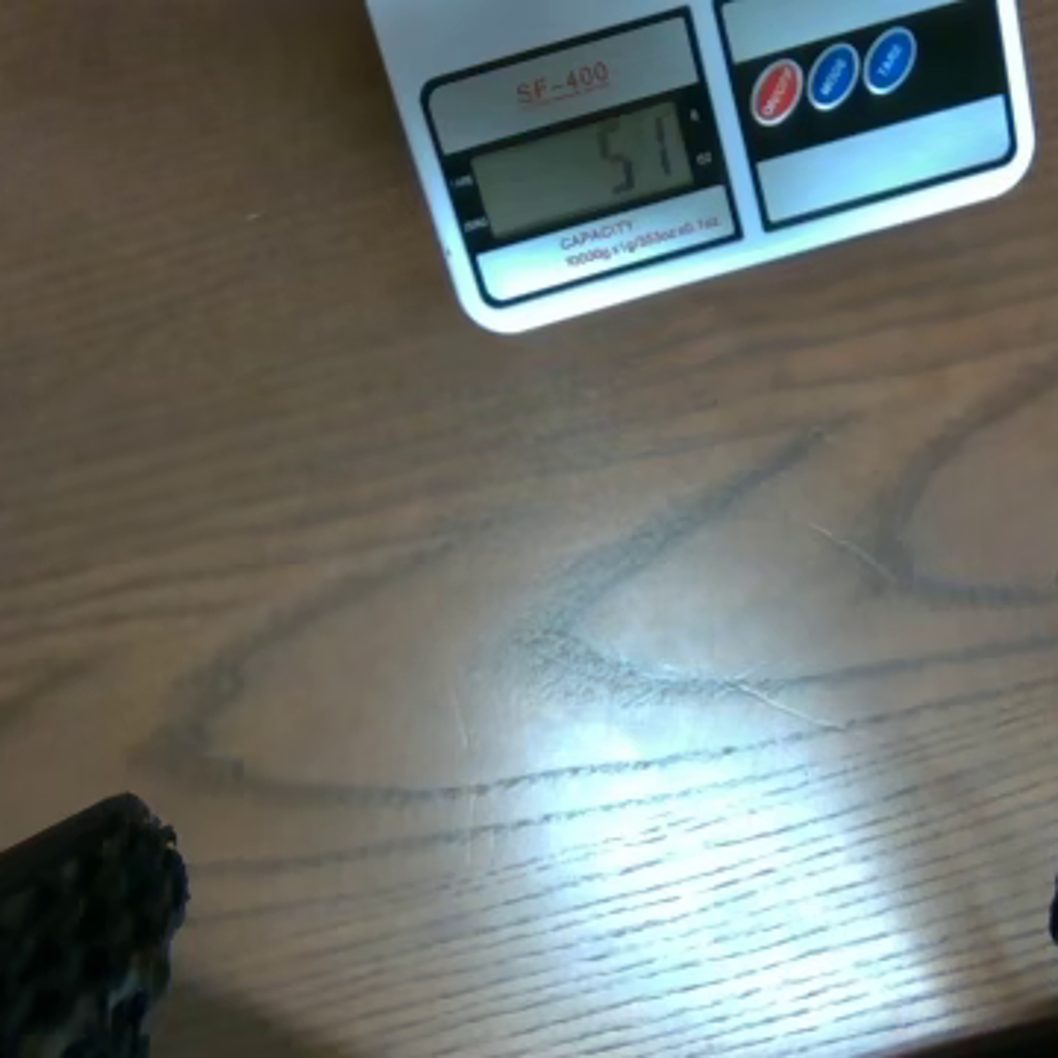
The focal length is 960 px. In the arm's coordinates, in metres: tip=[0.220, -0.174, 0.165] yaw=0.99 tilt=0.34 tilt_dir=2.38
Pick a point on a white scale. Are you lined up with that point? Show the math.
White scale: pixel (662, 142)
Spot straight below the gripper: (585, 572)
Gap right in the image ≈ 0.019 m
Gap up in the image ≈ 0.110 m
Image right, in the arm's axes = (cos(yaw), sin(yaw)) = (cos(0.99), sin(0.99)) = (0.549, 0.836)
Image up, in the arm's axes = (-sin(yaw), cos(yaw)) = (-0.836, 0.549)
Move = gap right × image right + gap up × image up = 0.019 × (0.549, 0.836) + 0.110 × (-0.836, 0.549) = (-0.082, 0.076) m
Goal = tip + move = (0.220, -0.174) + (-0.082, 0.076) = (0.138, -0.098) m
Distance to move = √((-0.082)² + 0.076²) = 0.112 m
Lined up (within 0.02 m)? 0.112 ≥ 0.02, so no
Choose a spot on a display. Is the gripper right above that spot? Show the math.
Display: pixel (609, 163)
Spot straight below the gripper: (585, 572)
Gap right in the image ≈ 0.006 m
Gap up in the image ≈ 0.106 m
Image right, in the arm's axes = (cos(yaw), sin(yaw)) = (cos(0.99), sin(0.99)) = (0.549, 0.836)
Image up, in the arm's axes = (-sin(yaw), cos(yaw)) = (-0.836, 0.549)
Move = gap right × image right + gap up × image up = 0.006 × (0.549, 0.836) + 0.106 × (-0.836, 0.549) = (-0.085, 0.063) m
Goal = tip + move = (0.220, -0.174) + (-0.085, 0.063) = (0.135, -0.111) m
Distance to move = √((-0.085)² + 0.063²) = 0.106 m
Lined up (within 0.02 m)? 0.106 ≥ 0.02, so no
